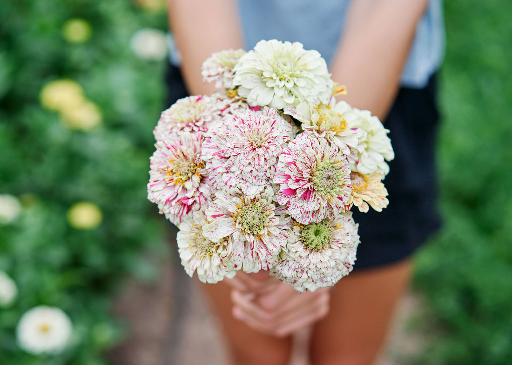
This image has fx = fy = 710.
Query: Based on this photo, what's the distance between the zinnia flower at <282, 75> and the blurred yellow flower at <61, 94>?
Options: 4.90 meters | 2.74 meters | 0.86 meters | 1.53 meters
Result: 0.86 meters
Query: Tell me by how much the spot at pixel <447, 195> is farther from the camera than the zinnia flower at <282, 75>.
Options: 0.60 meters | 1.07 meters
Result: 1.07 meters
Query: hey which is further back, the bouquet of zinnia at <268, 168> or the spot at pixel <31, 90>
Options: the bouquet of zinnia at <268, 168> | the spot at pixel <31, 90>
Result: the spot at pixel <31, 90>
Query: Between the spot at pixel <15, 308> and the bouquet of zinnia at <268, 168>, how far is it?
Options: 3.34 meters | 1.55 meters | 7.20 meters | 0.72 meters
Result: 0.72 meters
Query: distance from camera to the blurred yellow flower at <61, 94>?
Options: 0.43 meters | 0.77 meters | 1.36 meters
Result: 1.36 meters
Query: Compute the depth of the spot at pixel <15, 308> in camera coordinates.
Options: 0.71 meters | 1.14 meters | 1.84 meters | 2.95 meters
Result: 1.14 meters
Query: Looking at this photo, what's the depth of the spot at pixel <501, 292>?
Options: 0.66 meters | 1.34 meters | 1.91 meters | 0.94 meters
Result: 1.34 meters
Query: Measure the spot at pixel <501, 292> to the spot at pixel <31, 90>, straight line.
Options: 1.06 meters | 0.41 meters | 0.66 meters
Result: 1.06 meters
